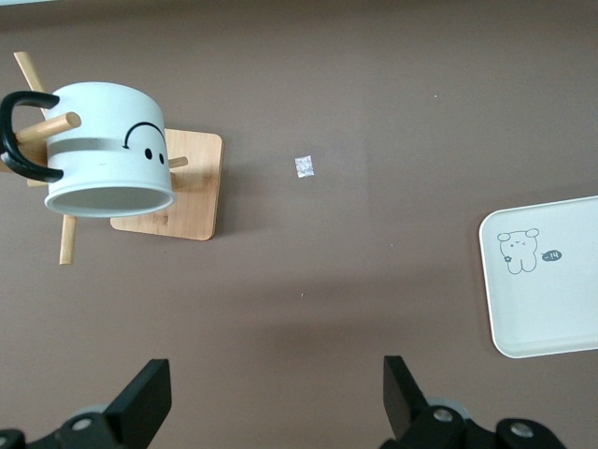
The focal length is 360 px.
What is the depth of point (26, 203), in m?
0.573
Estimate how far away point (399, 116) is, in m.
0.532
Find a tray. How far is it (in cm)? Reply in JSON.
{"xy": [561, 328], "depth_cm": 52.7}
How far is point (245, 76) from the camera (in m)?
0.544
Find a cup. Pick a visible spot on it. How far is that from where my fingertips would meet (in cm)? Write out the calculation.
Where the fingertips would meet: at (279, 365), depth ≈ 16.4 cm
Cup: at (107, 150), depth ≈ 26.3 cm
Ahead = object depth − fingertip depth = 26.3 − 16.4 = 9.9 cm
Right of the fingertips ≈ -13.1 cm
Down from the fingertips ≈ -11.9 cm
Total distance = √(ahead² + right² + down²) = √(9.9² + (-13.1)² + (-11.9)²) = 20.3 cm
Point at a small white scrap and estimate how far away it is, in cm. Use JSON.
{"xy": [303, 166], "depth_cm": 54.4}
